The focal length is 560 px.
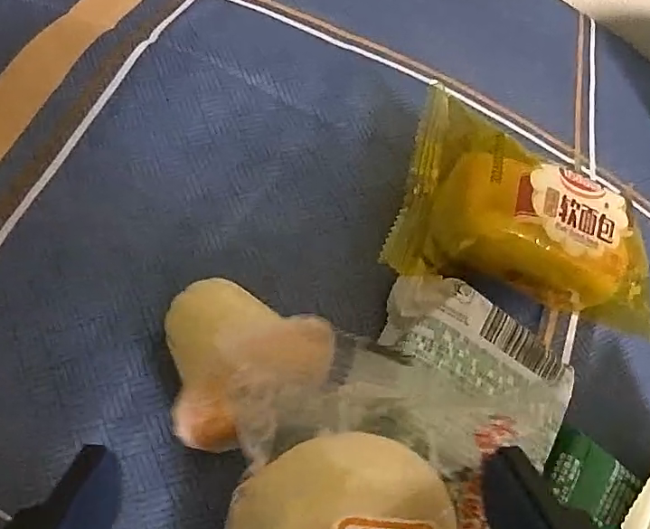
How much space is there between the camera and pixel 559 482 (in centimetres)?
14.7

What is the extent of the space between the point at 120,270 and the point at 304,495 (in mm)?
95

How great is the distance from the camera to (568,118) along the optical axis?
25.3 cm

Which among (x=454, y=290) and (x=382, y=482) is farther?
(x=454, y=290)

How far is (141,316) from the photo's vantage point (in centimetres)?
15.9

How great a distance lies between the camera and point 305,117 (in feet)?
0.680

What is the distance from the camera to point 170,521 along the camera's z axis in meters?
0.136

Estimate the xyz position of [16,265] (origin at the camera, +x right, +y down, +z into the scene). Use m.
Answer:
(-0.096, -0.001, 0.155)

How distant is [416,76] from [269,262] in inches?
4.55

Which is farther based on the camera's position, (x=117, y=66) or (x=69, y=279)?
(x=117, y=66)

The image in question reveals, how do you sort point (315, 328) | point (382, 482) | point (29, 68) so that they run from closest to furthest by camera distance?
1. point (382, 482)
2. point (315, 328)
3. point (29, 68)

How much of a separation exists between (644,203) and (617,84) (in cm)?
8.8

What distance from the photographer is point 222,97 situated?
0.662 ft

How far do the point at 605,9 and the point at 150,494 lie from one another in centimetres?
37.4

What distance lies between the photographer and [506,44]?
0.267 m

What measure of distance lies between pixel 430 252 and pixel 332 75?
0.096 metres

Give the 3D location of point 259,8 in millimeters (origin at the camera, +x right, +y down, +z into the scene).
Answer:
(-28, -115, 229)

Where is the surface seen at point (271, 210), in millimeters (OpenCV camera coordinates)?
(-18, -18, 186)

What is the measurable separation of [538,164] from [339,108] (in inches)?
3.33

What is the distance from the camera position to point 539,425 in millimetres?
153

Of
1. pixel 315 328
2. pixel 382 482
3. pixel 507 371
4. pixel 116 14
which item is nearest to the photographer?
pixel 382 482

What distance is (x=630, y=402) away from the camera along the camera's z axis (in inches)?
7.56

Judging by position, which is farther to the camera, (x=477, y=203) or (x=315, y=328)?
(x=477, y=203)
